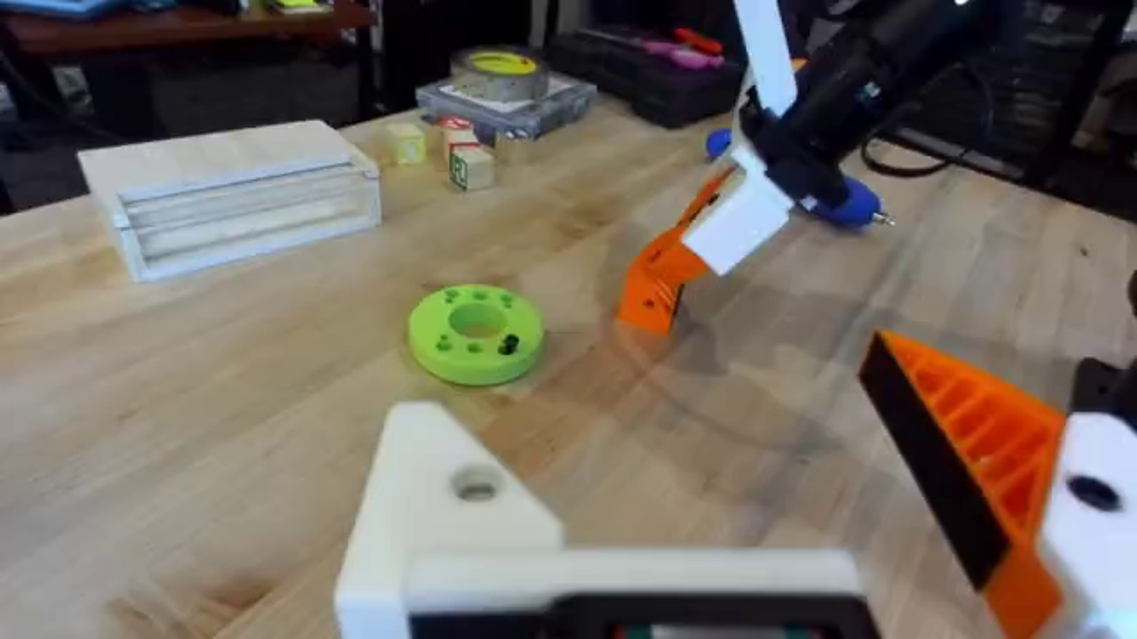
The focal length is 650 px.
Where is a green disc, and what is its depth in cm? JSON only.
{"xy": [475, 327], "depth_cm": 44.7}
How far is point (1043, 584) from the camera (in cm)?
9.9
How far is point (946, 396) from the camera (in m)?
0.144
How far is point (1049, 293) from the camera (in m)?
0.597
